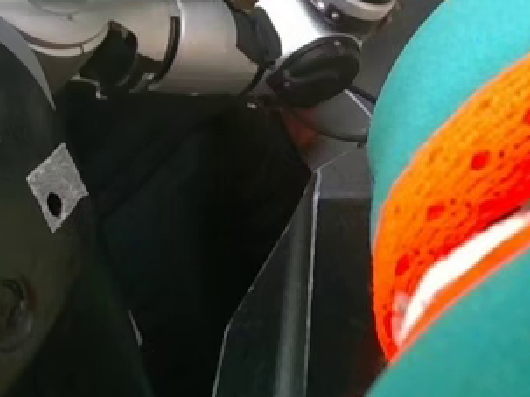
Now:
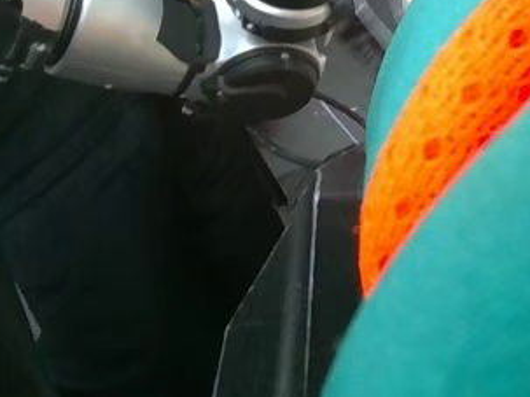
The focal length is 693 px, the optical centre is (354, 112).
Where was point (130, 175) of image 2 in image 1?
[196, 195]
